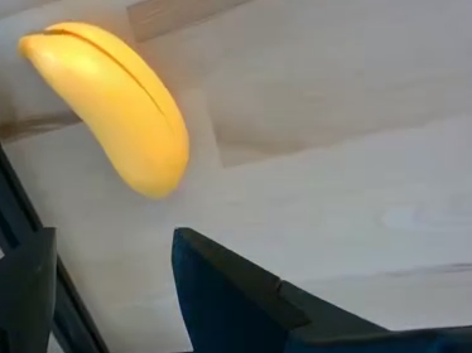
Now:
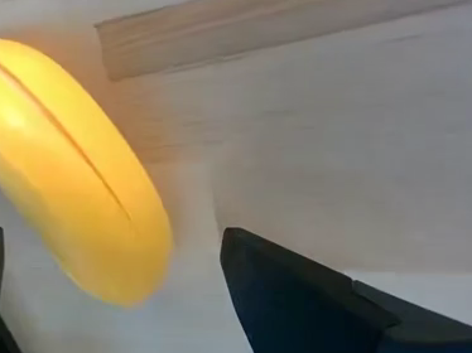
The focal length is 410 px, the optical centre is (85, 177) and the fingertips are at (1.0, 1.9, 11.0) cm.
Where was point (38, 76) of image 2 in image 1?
[103, 39]
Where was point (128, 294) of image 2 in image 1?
[163, 187]
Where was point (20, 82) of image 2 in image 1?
[93, 43]
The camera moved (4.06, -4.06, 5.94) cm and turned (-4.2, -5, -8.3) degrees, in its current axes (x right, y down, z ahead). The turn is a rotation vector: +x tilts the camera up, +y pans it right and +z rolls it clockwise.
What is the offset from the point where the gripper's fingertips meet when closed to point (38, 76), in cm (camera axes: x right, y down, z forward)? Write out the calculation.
In image 1: (103, 39)
Lens distortion: small
Without the rotation = (103, 39) rotated by (4.2, 5, 8.3) degrees = (163, 10)
Disparity in x = 163 − 38 = 125 px
Pixels from centre = 163 − 85 = 78 px
Depth = (focal length × move right − pixels from centre × move ahead) ÷ disparity = (410 × 4.06 − 78 × 5.94) ÷ 125 = (1664.6 − 463.32) ÷ 125 = 1201.28 ÷ 125 = 9.6 cm
Right of the camera = (x − centre x) × depth ÷ focal length = (38 − 85) × 9.6 ÷ 410 = -1.1 cm
Down from the camera = (y − centre y) × depth ÷ focal length = (76 − 177) × 9.6 ÷ 410 = -2.4 cm
Offset = (right, down, depth) − fingertips = (-1.1, -2.4, 9.6) − (1.0, 1.9, 11.0) = (-2.1, -4.3, -1.4) cm
Between the fingers? no
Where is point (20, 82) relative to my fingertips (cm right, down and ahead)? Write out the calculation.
In image 1: (93, 43)
Lens distortion: small
Without the rotation = (93, 43) rotated by (4.2, 5, 8.3) degrees = (152, 13)
Disparity in x = 152 − 20 = 132 px
Pixels from centre = 152 − 85 = 67 px
Depth = (focal length × move right − pixels from centre × move ahead) ÷ disparity = (410 × 4.06 − 67 × 5.94) ÷ 132 = (1664.6 − 397.98) ÷ 132 = 1266.62 ÷ 132 = 9.6 cm
Right of the camera = (x − centre x) × depth ÷ focal length = (20 − 85) × 9.6 ÷ 410 = -1.5 cm
Down from the camera = (y − centre y) × depth ÷ focal length = (82 − 177) × 9.6 ÷ 410 = -2.2 cm
Offset = (right, down, depth) − fingertips = (-1.5, -2.2, 9.6) − (1.0, 1.9, 11.0) = (-2.5, -4.1, -1.4) cm
Between the fingers? no
